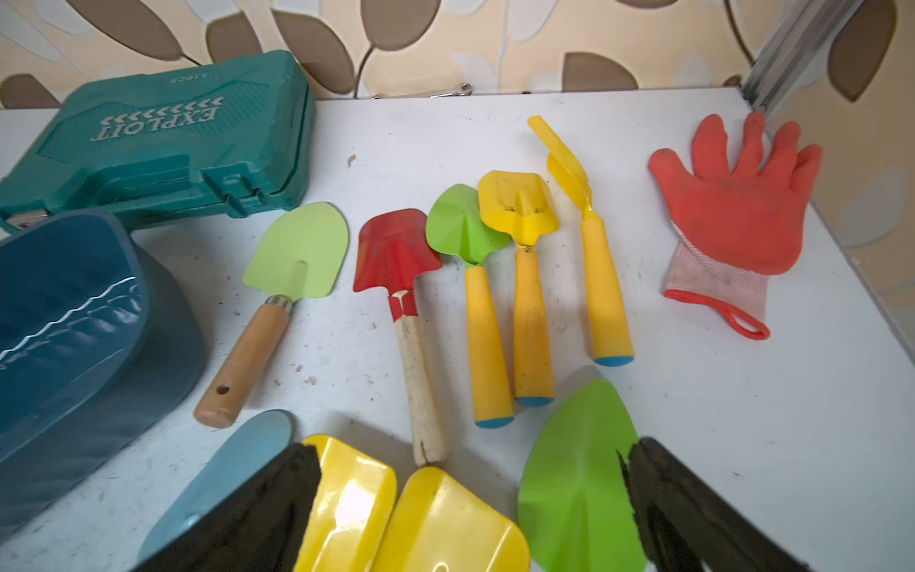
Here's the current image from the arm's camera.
### What's the along-axis gap between the gripper tips and the yellow plastic scoop at column 611, row 342 in centimetres? Just the number.
10.9

### left or right to line up w/ the yellow plastic scoop at column 611, row 342?
right

